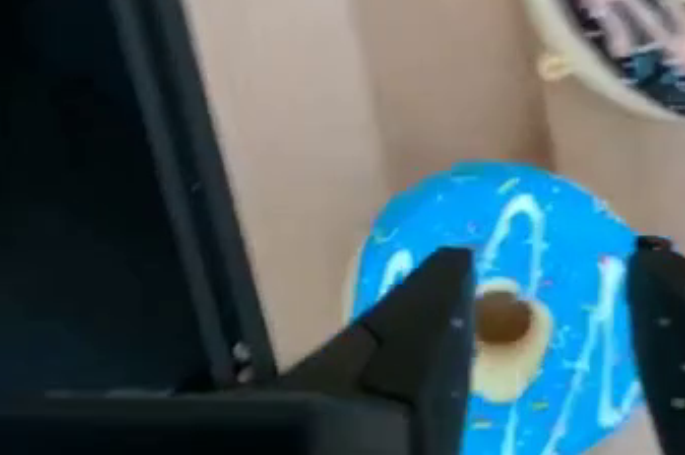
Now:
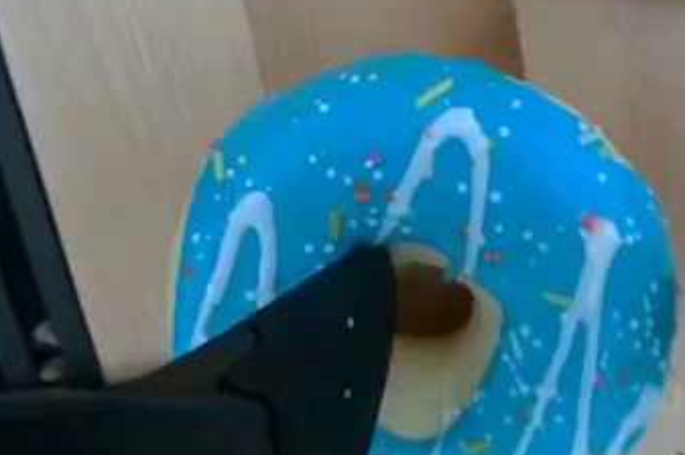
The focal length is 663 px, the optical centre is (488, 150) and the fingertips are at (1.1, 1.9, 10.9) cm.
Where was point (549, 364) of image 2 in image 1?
[583, 349]
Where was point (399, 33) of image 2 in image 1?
[475, 144]
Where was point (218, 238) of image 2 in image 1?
[379, 280]
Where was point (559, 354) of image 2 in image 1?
[589, 342]
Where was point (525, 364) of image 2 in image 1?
[567, 350]
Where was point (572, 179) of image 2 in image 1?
[591, 233]
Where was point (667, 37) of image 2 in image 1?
[647, 143]
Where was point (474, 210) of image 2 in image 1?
[534, 254]
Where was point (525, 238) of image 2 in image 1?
[564, 270]
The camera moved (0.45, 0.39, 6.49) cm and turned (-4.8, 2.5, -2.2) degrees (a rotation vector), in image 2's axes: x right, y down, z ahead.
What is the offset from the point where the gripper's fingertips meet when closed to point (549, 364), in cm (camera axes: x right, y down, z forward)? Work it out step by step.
Match in image 1: (583, 349)
Lens distortion: small
Without the rotation = (583, 349) rotated by (4.8, -2.5, 2.2) degrees = (545, 292)
Parallax in y = 292 − 364 = -72 px
Pixels from centre = 292 − 150 = 142 px
Depth = (focal length × move down − pixels from centre × move ahead) / parallax = (663 × 0.39 − 142 × 6.49) / (-72) = (258.57 − 921.58) / (-72) = -663.01 / (-72) = 9.2 cm
Right of the camera = (x − centre x) × depth / focal length = (549 − 488) × 9.2 / 663 = 0.8 cm
Down from the camera = (y − centre y) × depth / focal length = (364 − 150) × 9.2 / 663 = 3.0 cm
Offset = (right, down, depth) − fingertips = (0.8, 3.0, 9.2) − (1.1, 1.9, 10.9) = (-0.3, 1.1, -1.7) cm
Would closing now pinch that exact spot? yes
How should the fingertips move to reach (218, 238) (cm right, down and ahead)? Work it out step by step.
Match in image 1: (379, 280)
Lens distortion: small
Without the rotation = (379, 280) rotated by (4.8, -2.5, 2.2) degrees = (347, 219)
Parallax in x = 347 − 218 = 129 px
Pixels from centre = 347 − 488 = -141 px
Depth = (focal length × move right − pixels from centre × move ahead) / parallax = (663 × 0.45 − (-141) × 6.49) / 129 = (298.35 − (-915.09)) / 129 = 1213.44 / 129 = 9.4 cm
Right of the camera = (x − centre x) × depth / focal length = (218 − 488) × 9.4 / 663 = -3.8 cm
Down from the camera = (y − centre y) × depth / focal length = (238 − 150) × 9.4 / 663 = 1.2 cm
Offset = (right, down, depth) − fingertips = (-3.8, 1.2, 9.4) − (1.1, 1.9, 10.9) = (-4.9, -0.7, -1.5) cm
Would closing now pinch that exact spot? maybe
